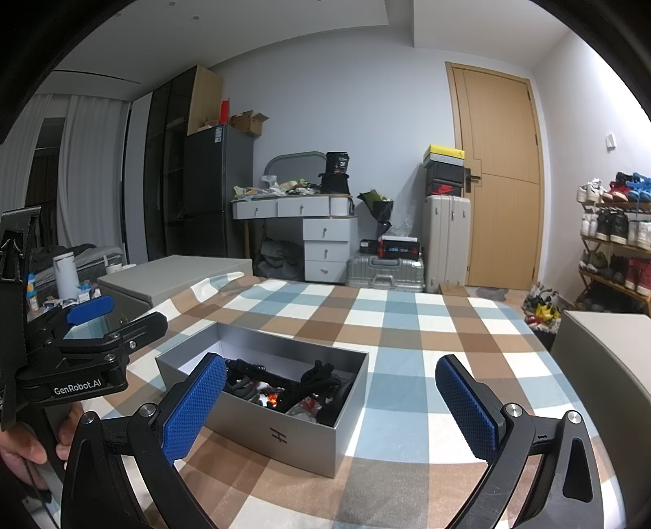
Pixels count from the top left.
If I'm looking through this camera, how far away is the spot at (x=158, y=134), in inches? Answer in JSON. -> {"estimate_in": 74.4}
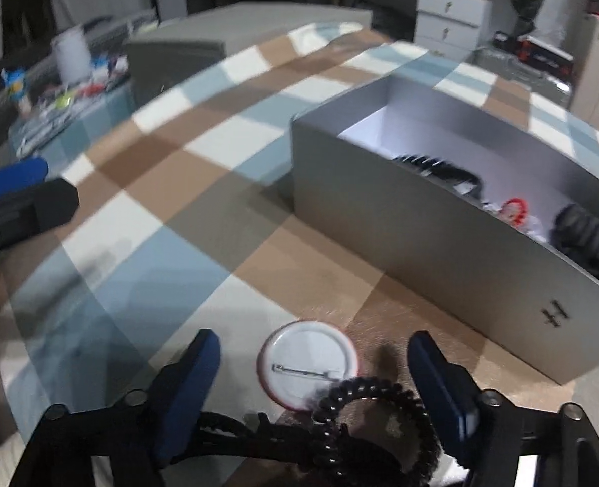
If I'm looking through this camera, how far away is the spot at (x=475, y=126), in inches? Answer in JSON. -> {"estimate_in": 6.1}
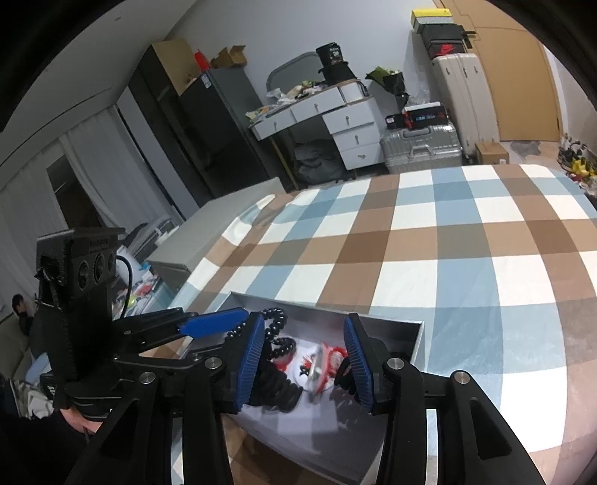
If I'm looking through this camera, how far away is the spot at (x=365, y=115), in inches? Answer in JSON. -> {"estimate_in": 49.9}
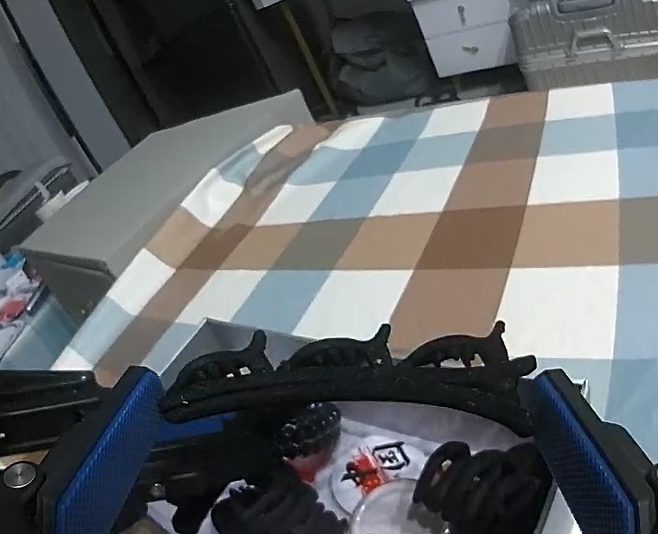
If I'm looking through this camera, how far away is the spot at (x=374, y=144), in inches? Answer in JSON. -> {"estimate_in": 19.1}
